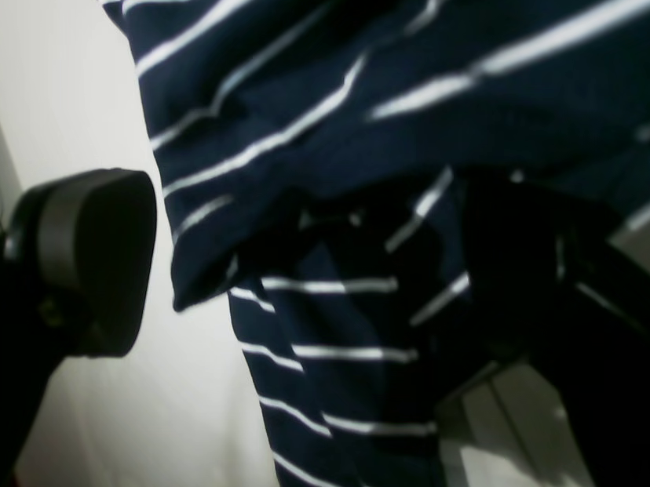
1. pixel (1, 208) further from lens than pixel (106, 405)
Yes
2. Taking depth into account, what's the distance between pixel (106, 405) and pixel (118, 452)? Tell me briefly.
Around 55 mm, point to point.
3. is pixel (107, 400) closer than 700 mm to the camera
Yes
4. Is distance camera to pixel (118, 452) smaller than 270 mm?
No
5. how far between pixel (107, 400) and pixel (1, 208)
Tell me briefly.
Close to 360 mm.
